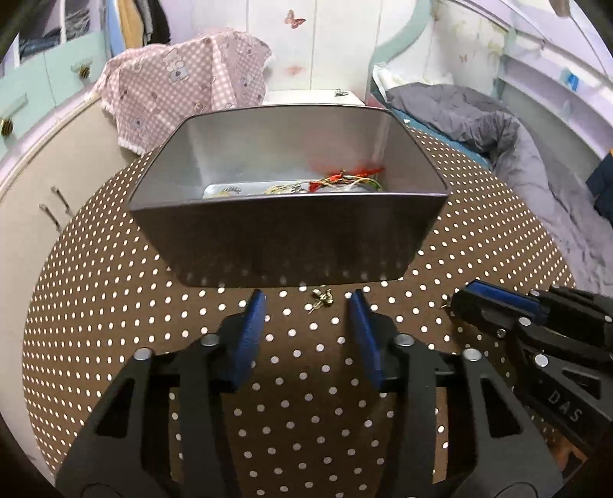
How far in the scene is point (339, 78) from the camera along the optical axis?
4.164ft

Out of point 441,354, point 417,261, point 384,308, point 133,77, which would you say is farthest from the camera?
point 133,77

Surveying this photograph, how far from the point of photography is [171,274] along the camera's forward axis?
13.3cm

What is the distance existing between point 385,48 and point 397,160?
1532 mm

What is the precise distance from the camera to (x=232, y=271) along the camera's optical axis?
0.113m

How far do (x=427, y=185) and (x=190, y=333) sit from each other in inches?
5.78

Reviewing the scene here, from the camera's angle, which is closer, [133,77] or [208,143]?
[208,143]

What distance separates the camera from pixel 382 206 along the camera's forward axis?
8.6cm

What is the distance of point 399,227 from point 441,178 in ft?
0.104

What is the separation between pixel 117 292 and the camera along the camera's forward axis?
4.76 inches

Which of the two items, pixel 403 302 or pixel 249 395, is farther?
pixel 403 302

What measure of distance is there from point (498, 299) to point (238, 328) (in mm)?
137

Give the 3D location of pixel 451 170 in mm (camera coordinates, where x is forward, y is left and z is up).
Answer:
(216, -155, 71)

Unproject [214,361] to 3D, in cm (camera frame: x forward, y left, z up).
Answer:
(6.8, 3.2, -4.2)

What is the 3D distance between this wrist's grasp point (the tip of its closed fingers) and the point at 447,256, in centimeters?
10.2

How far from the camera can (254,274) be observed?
117 mm

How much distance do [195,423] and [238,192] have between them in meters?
0.159

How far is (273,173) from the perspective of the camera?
0.586 feet

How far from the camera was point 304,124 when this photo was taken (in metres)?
0.148

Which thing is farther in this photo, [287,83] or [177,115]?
[287,83]

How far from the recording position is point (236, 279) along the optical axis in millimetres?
120

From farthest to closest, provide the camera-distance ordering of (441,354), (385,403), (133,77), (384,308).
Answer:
(133,77)
(384,308)
(385,403)
(441,354)

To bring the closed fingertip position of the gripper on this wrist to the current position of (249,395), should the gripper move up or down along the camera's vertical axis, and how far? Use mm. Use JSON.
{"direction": "down", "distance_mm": 41}

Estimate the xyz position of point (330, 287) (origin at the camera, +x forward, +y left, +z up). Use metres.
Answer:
(0.132, -0.013, -0.029)

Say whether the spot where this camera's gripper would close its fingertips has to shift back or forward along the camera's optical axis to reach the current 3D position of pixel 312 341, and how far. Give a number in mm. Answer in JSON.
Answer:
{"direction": "back", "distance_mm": 18}

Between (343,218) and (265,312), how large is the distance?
0.065 m

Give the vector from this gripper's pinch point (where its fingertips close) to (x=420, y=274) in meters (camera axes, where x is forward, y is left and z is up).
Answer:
(0.007, -0.072, 0.010)
